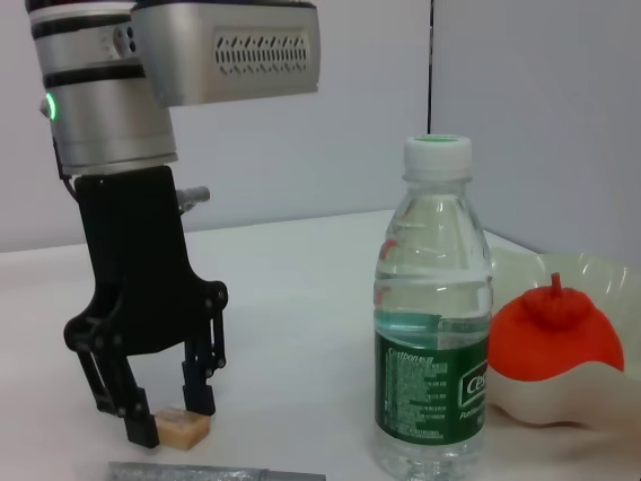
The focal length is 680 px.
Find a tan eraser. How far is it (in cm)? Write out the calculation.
Location: (183, 429)
Edges: (177, 449), (185, 410)
Span in the image = sqrt((185 - 177)^2 + (449 - 410)^2) = 40 px
Real span ≈ 2.3 cm
Distance = focal length * real span / span in the image = 680 * 2.3 / 40 = 39.1 cm
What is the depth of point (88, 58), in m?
0.304
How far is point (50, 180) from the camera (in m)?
0.749
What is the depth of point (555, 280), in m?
0.419
